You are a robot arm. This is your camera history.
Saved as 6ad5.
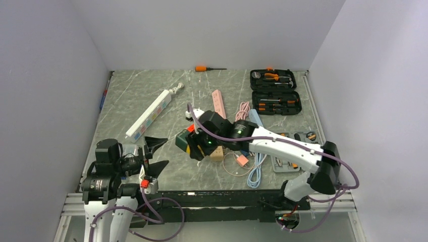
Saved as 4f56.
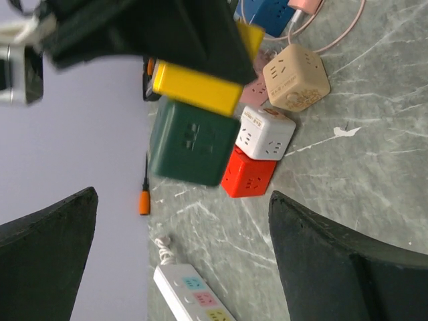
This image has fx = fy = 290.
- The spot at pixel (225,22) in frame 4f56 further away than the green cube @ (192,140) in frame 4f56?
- no
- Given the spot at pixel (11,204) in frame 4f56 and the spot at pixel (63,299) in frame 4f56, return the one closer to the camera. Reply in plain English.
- Between the spot at pixel (11,204) in frame 4f56 and the spot at pixel (63,299) in frame 4f56, the one closer to the camera is the spot at pixel (63,299) in frame 4f56.
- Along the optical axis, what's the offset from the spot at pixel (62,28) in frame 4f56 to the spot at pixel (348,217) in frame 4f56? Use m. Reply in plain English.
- Subtracting the depth of the spot at pixel (62,28) in frame 4f56 from that of the spot at pixel (348,217) in frame 4f56 gives 0.182m.
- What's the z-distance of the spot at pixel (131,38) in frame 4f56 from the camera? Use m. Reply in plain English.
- The z-distance from the camera to the spot at pixel (131,38) in frame 4f56 is 0.158m.
